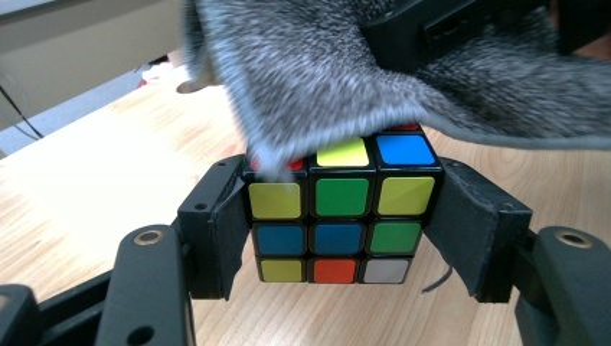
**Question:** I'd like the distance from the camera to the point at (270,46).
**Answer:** about 10.1 centimetres

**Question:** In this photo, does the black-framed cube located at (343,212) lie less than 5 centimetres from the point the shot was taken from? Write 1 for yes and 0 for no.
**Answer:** 0

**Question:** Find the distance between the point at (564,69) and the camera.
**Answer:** about 10.6 centimetres

